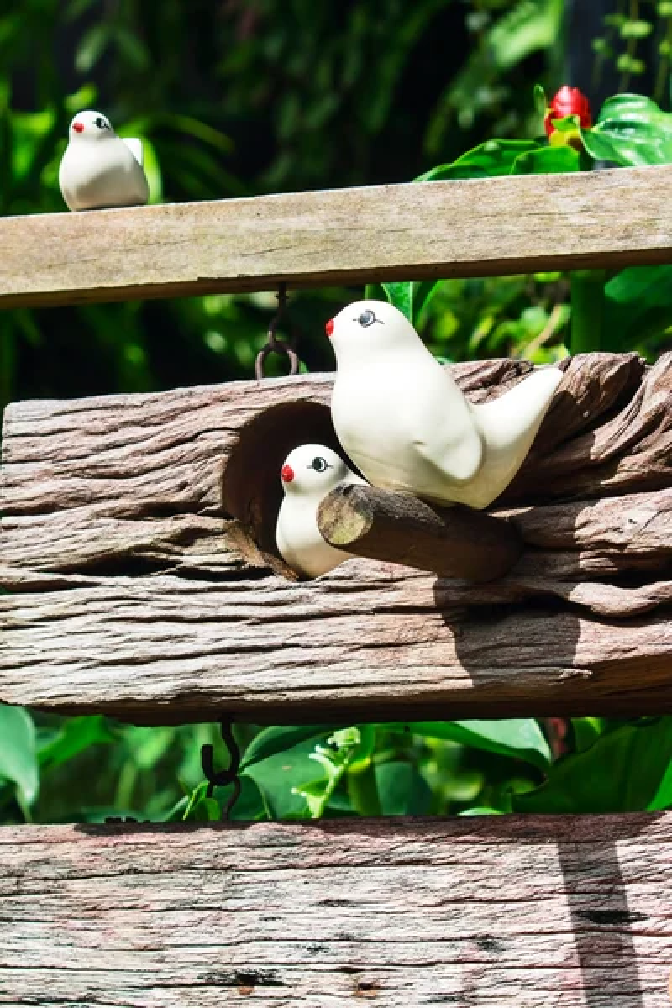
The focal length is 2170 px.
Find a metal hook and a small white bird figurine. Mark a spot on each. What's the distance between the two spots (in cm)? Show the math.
Metal hook: at (222, 773), depth ≈ 94.3 cm
Small white bird figurine: at (425, 412), depth ≈ 81.7 cm
Difference across the image ≈ 17.3 cm
Depth difference = 94.3 - 81.7 = 12.6 cm
Total distance = sqrt(difference across the image^2 + depth difference^2) = sqrt(17.3^2 + 12.6^2) = 21.4 cm
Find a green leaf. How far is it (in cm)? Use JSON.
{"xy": [494, 738], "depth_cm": 112.8}
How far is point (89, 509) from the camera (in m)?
0.92
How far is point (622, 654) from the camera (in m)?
0.83
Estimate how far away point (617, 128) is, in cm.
110.1
